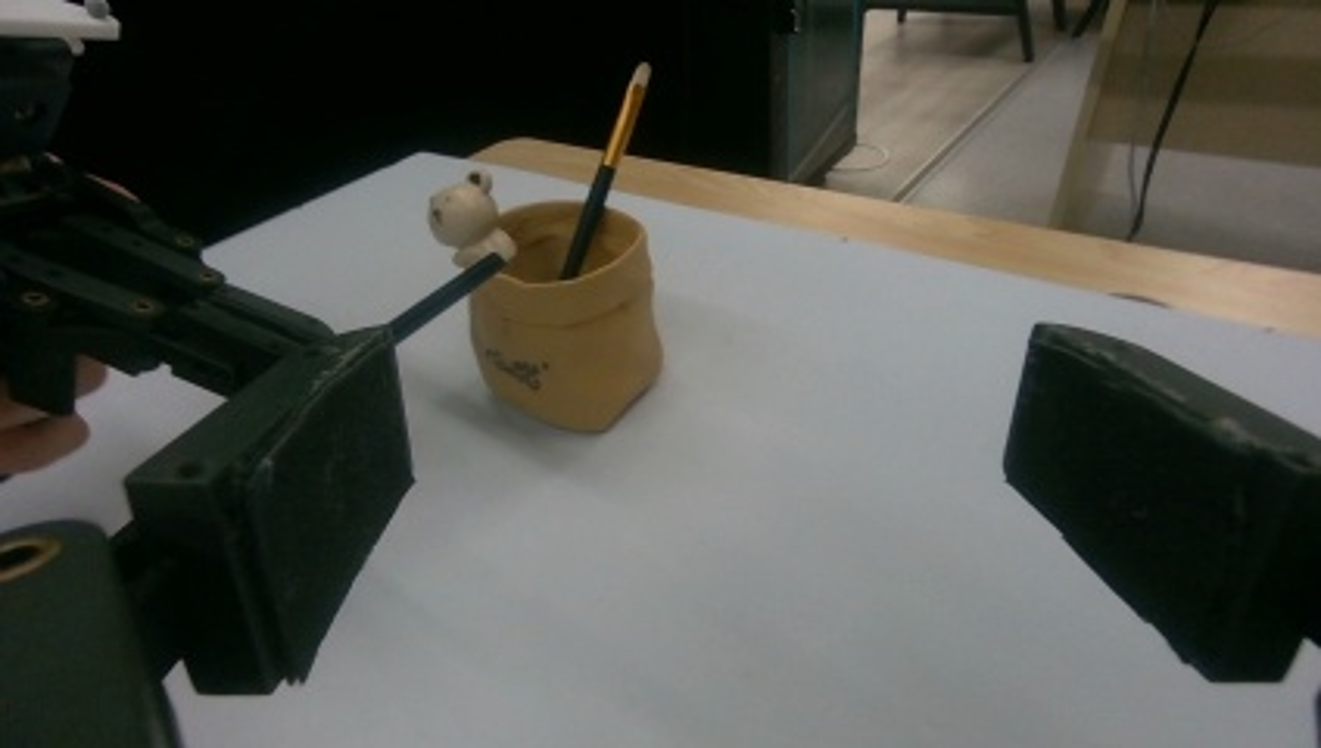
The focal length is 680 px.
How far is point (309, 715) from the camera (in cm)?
20.8
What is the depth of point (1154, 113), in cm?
121.5
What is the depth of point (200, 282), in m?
0.207
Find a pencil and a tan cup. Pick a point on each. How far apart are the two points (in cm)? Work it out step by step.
Pencil: at (634, 95), depth ~ 27.8 cm
Tan cup: at (565, 341), depth ~ 26.3 cm
Gap in the image plane ~ 10.5 cm
Depth gap = 27.8 - 26.3 = 1.5 cm
Straight-line distance = sqrt(gap in the image plane**2 + depth gap**2) = sqrt(10.5**2 + 1.5**2) = 10.6 cm
